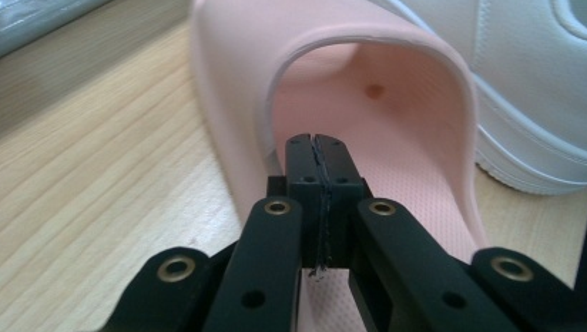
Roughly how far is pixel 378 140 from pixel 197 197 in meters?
0.09

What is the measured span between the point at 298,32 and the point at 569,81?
0.377 ft

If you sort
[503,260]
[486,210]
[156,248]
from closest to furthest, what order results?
[503,260]
[156,248]
[486,210]

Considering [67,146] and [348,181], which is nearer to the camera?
[348,181]

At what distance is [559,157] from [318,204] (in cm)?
12.7

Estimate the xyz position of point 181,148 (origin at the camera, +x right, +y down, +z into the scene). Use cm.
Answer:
(-5.6, -0.9, 15.4)

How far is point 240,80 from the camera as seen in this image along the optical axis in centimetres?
9.5

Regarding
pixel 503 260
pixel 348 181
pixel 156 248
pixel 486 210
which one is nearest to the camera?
pixel 503 260

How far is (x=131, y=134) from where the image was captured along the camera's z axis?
0.15 meters

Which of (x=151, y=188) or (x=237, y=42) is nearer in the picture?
(x=237, y=42)

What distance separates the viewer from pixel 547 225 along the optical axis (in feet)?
0.53

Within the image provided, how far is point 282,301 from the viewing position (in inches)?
1.94

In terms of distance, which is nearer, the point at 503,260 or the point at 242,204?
the point at 503,260

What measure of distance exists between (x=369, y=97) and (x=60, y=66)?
166mm

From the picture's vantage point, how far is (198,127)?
0.16 meters

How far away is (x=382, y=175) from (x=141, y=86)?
0.442 ft

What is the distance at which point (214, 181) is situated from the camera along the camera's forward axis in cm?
14.8

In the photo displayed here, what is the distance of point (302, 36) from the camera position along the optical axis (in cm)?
7.8

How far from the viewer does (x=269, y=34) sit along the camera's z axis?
8.6 cm

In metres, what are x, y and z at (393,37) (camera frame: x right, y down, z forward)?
(0.026, -0.034, 0.081)

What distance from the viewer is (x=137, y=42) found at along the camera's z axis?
18.1 centimetres

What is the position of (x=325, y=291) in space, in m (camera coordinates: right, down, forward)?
(0.011, 0.044, 0.108)
